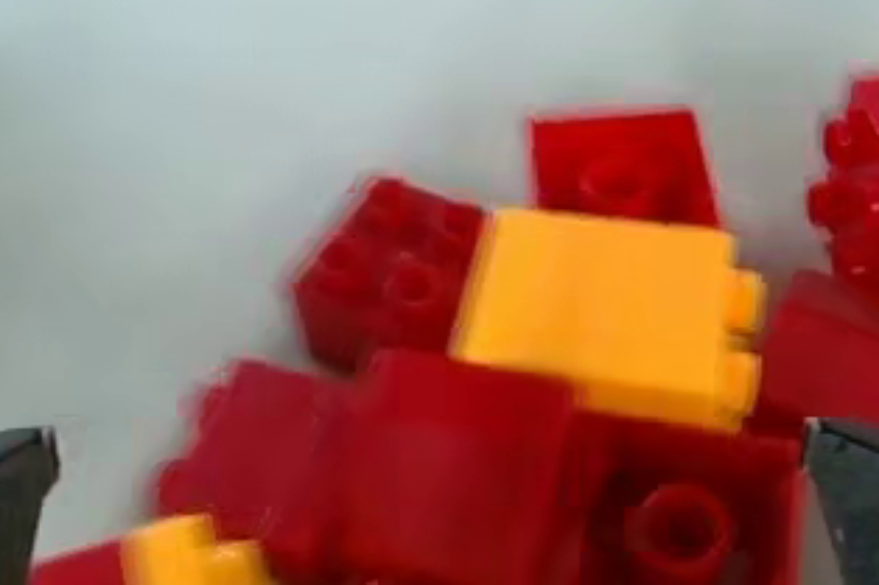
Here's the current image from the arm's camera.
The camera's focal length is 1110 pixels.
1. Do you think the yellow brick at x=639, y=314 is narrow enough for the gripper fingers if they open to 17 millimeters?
nope
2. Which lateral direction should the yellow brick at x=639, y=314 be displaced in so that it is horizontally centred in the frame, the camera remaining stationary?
left
